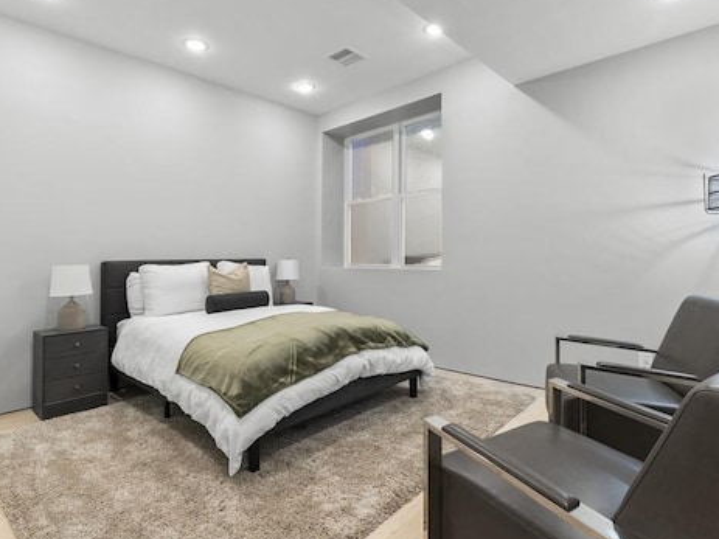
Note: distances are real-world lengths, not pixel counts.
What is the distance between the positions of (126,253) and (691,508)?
158 inches

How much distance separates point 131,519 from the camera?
1805 mm

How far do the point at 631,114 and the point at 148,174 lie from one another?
3.99 meters

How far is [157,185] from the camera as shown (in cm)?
387

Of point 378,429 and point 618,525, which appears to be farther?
point 378,429

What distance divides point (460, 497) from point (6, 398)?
136 inches

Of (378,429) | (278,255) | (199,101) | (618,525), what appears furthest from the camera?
(278,255)

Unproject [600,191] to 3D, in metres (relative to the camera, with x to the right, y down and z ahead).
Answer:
(1.82, -0.59, 3.14)

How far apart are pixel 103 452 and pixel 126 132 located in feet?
8.71

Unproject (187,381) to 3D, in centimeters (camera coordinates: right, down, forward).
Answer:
(-103, 66, 250)

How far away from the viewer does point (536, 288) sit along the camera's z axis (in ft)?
11.4

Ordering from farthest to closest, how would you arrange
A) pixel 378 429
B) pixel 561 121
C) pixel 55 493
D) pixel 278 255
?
pixel 278 255 > pixel 561 121 > pixel 378 429 > pixel 55 493

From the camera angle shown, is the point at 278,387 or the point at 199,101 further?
the point at 199,101

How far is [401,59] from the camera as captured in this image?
3808 millimetres

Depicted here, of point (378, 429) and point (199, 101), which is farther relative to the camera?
point (199, 101)

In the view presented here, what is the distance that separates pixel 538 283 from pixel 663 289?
85cm

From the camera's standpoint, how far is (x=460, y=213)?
13.0ft

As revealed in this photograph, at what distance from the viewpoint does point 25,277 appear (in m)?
3.18

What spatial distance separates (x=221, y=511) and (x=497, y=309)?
2.70m

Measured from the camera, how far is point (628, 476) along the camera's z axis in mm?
1278

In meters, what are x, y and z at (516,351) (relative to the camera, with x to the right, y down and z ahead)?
(1.34, 0.70, 3.60)

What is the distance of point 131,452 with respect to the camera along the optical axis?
2.41 meters

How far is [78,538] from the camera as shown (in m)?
1.69
